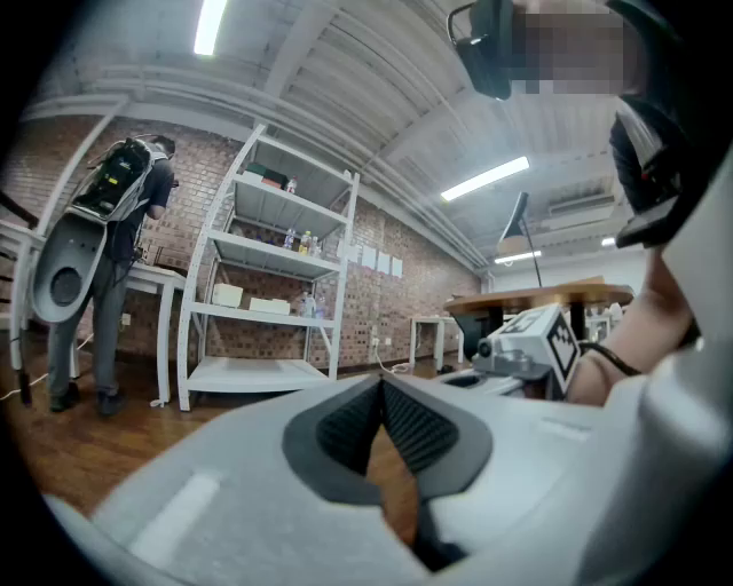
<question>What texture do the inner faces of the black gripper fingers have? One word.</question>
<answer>Ridged</answer>
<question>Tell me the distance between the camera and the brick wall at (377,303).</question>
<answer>about 2.16 m</answer>
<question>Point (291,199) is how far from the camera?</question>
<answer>about 1.02 m</answer>
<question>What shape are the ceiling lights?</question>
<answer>Long, thin rectangles</answer>
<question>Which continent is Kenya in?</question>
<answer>Kenya is in Africa.</answer>
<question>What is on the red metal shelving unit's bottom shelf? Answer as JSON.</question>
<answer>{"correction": "The shelving unit is white, not red.", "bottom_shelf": "empty"}</answer>
